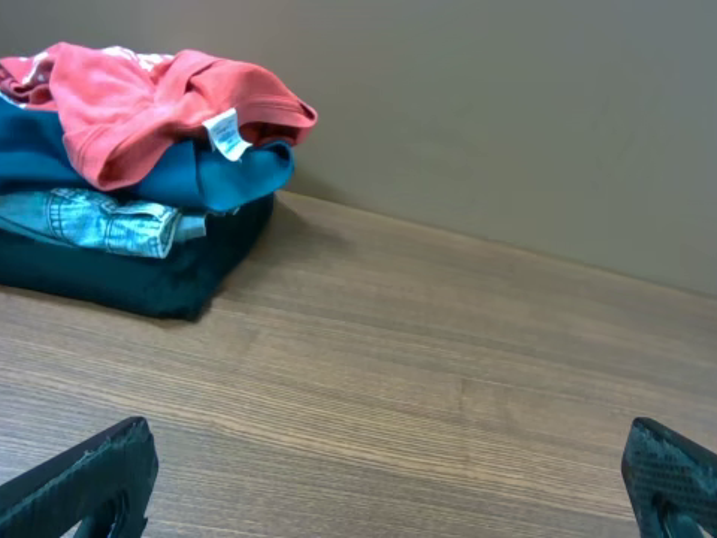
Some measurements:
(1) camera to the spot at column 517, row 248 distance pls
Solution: 62.8 cm
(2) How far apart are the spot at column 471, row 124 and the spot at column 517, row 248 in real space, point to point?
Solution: 17.7 cm
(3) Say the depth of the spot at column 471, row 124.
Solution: 55.7 cm
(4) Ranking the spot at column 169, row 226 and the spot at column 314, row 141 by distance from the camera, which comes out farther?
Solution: the spot at column 314, row 141
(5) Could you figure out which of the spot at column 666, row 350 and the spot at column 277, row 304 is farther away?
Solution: the spot at column 666, row 350
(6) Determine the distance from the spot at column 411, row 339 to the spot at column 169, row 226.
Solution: 21.2 cm
